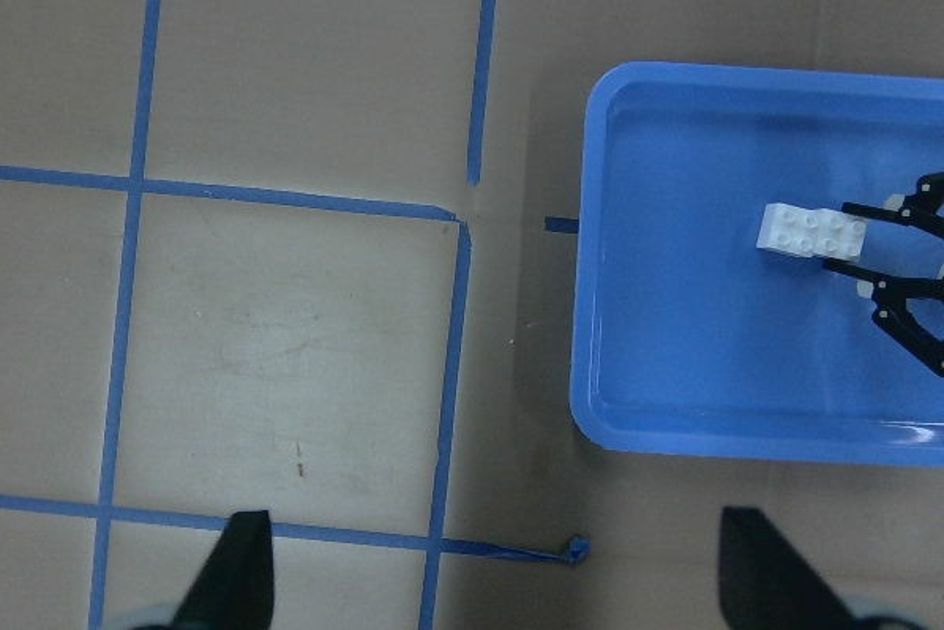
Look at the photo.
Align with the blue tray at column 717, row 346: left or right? Right
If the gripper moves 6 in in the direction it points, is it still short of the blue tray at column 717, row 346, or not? Yes
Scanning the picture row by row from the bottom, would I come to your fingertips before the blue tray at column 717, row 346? Yes
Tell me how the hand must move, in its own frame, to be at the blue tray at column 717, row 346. Right by 7.3 in / down by 1.9 in / forward by 14.2 in
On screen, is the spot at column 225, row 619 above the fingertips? No
